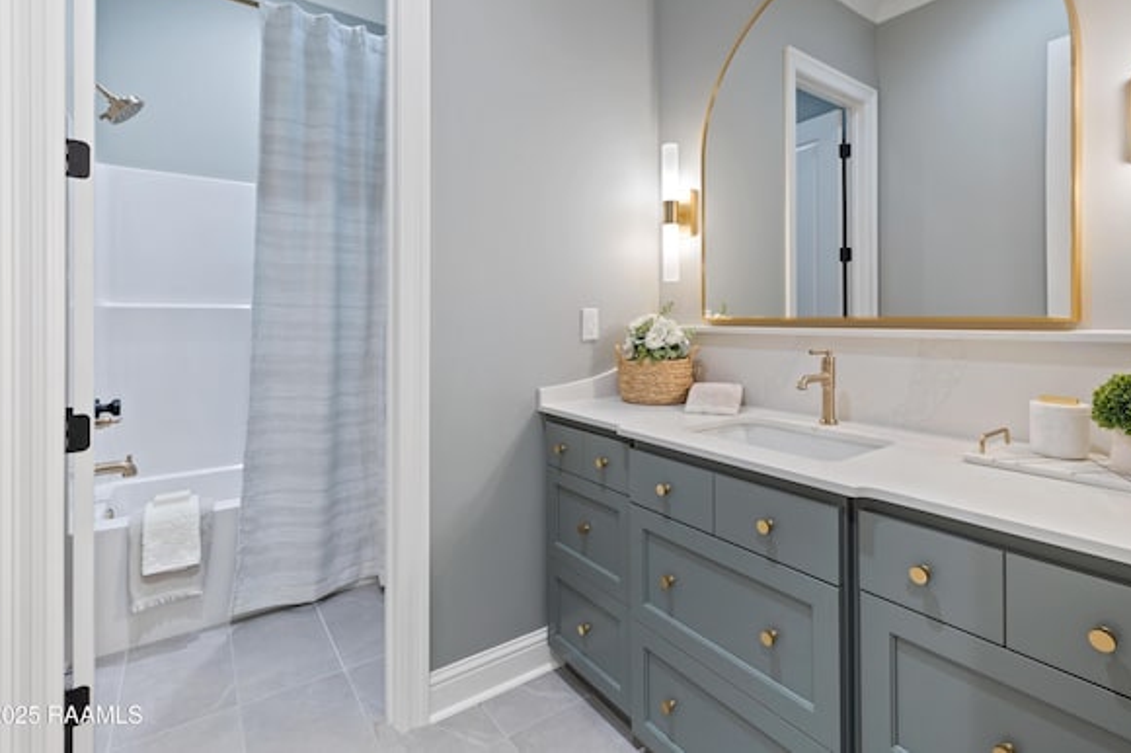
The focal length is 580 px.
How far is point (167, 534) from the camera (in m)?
2.043
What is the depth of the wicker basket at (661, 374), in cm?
192.0
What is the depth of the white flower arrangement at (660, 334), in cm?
194.3
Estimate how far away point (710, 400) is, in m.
1.812
